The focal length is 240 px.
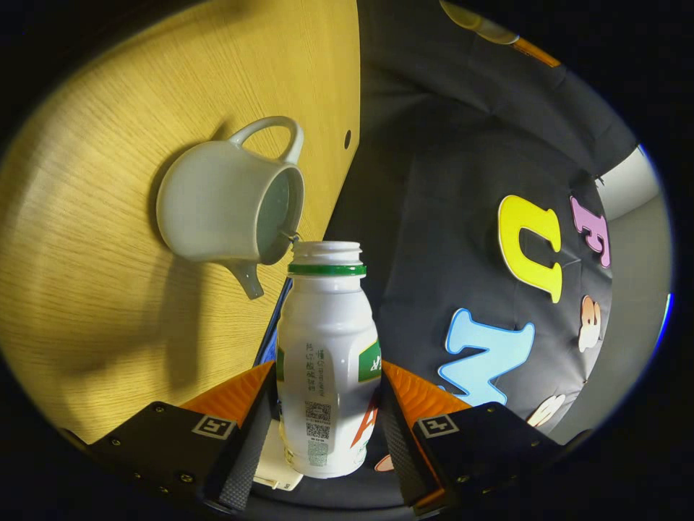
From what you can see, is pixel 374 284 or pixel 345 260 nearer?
pixel 345 260

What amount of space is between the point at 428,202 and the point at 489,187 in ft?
0.878

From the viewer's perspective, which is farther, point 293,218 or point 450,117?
point 450,117

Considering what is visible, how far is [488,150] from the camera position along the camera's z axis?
0.749m

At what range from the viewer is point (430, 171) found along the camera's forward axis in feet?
2.339

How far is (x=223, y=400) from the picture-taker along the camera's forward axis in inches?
3.06

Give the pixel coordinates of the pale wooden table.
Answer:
(99, 304)

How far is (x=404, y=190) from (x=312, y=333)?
0.686 metres

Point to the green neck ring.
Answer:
(327, 271)

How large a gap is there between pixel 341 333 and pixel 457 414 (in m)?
0.068

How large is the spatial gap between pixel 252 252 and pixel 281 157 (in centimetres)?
5.9

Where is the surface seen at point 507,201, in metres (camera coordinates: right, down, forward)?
(0.530, -0.218, 0.601)

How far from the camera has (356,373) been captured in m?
0.098

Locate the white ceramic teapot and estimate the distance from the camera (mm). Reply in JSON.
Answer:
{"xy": [225, 202], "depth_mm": 91}

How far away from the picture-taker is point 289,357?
9.8 cm

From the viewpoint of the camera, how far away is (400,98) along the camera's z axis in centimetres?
84.6

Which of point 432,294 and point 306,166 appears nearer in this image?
point 306,166

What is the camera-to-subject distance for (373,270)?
0.577 meters

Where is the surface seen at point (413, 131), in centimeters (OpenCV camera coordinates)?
(28.7, -59.3, 77.8)

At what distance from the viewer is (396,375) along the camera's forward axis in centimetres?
11.7
